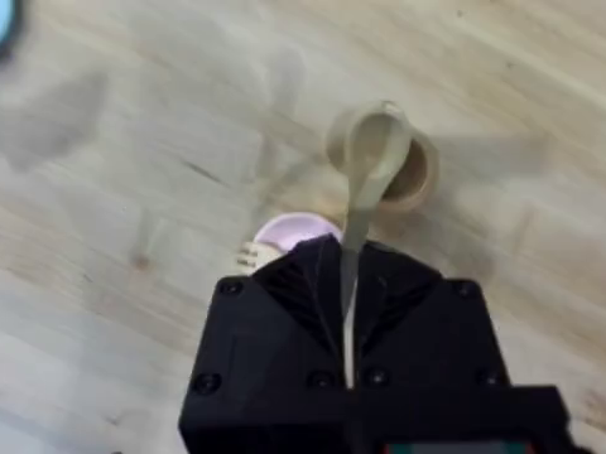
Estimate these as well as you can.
Operator: For the spot at pixel (407, 71) and the brown container @ (410, 179), how much farther from the camera is the first? [millimetres] Roughly is fine. Spell it out.
Robot: seventy-four millimetres
Operator: Tell me how far into the scene the spot at pixel (475, 37) sits, measured from the camera. [millimetres] Roughly is fine. Spell it out.
Robot: three hundred forty-one millimetres
Operator: How far is the spot at pixel (35, 377) from where the picture was taken? [millimetres] Roughly is fine. Spell it out.
Robot: three hundred eighty-eight millimetres
